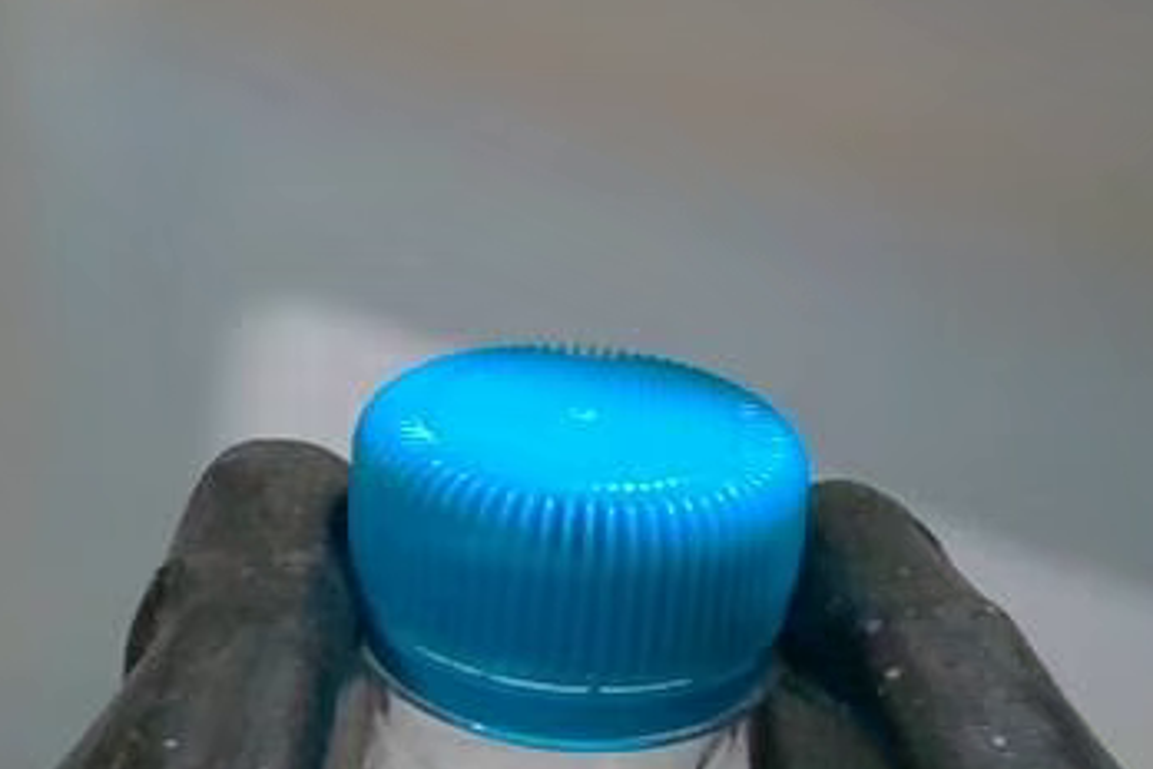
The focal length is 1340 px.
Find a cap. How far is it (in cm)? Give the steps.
Position in the image: (578, 525)
Opposite edges: (347, 529), (799, 570)
Span in pixels = √((799 - 347)² + (570 - 529)²) = 454 px
True span ≈ 2.7 cm
Distance = focal length · true span / span in pixels = 1340 · 2.7 / 454 = 8.0 cm
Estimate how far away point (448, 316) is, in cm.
20.3
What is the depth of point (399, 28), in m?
0.186
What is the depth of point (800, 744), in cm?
8.0
